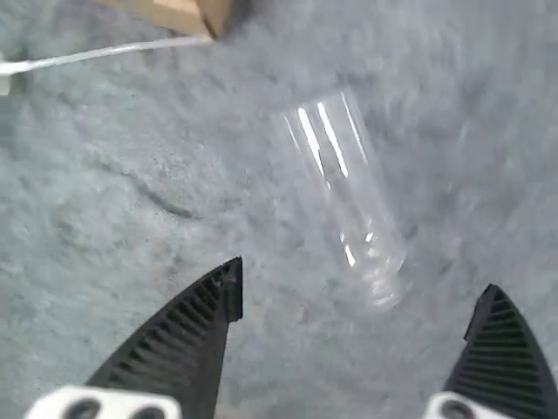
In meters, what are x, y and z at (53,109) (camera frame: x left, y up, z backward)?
(0.122, 0.053, -0.206)

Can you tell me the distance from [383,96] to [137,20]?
0.439 ft

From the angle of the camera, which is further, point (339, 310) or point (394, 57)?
point (339, 310)

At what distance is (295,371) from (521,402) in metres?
0.182

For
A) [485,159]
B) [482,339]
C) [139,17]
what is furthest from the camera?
[485,159]

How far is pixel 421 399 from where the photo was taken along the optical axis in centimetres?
25.2

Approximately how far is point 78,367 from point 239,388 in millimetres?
96

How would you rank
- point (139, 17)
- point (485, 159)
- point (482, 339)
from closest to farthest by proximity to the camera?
point (482, 339), point (139, 17), point (485, 159)

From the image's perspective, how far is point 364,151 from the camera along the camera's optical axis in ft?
0.724

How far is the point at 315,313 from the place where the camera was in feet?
0.770

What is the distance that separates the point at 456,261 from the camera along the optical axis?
23.6 cm

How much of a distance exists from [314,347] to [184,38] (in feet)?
0.619

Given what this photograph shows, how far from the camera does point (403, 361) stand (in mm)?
245

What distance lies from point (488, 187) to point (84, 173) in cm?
22.6

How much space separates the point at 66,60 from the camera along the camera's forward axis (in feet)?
0.663

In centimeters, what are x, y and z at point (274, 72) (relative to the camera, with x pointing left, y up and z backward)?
(0.7, 7.3, -20.9)

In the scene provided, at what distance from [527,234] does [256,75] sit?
0.182 meters

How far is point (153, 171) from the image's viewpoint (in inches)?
8.41

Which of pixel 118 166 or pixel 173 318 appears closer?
pixel 173 318

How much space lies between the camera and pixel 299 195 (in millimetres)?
223

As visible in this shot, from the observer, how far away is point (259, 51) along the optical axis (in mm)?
207

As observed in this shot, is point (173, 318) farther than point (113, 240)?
No

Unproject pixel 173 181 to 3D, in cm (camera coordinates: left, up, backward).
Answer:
(6.2, 1.6, -21.5)
